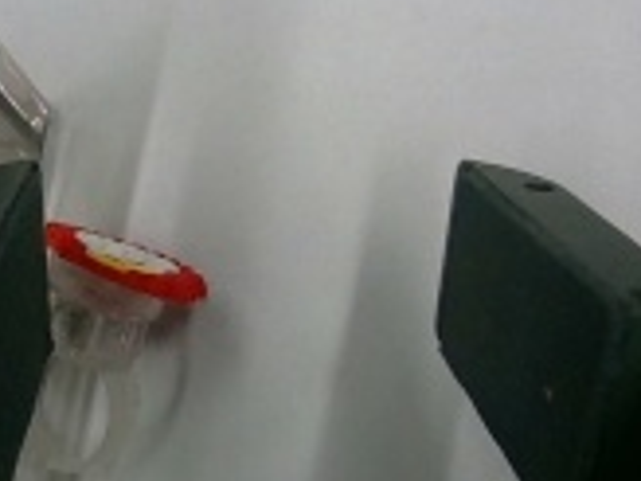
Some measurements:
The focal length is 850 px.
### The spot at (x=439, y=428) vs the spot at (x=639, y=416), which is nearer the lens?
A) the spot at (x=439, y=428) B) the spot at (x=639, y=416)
B)

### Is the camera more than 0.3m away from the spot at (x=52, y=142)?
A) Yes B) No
B)

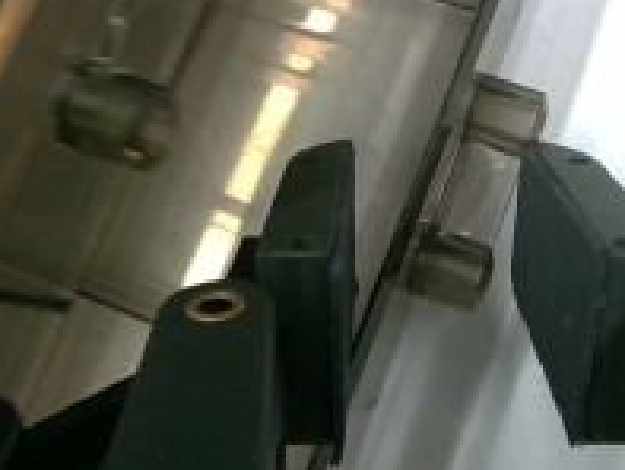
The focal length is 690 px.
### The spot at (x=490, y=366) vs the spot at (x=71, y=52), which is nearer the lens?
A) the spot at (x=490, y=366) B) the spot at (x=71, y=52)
B)

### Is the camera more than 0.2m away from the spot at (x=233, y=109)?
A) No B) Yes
A)

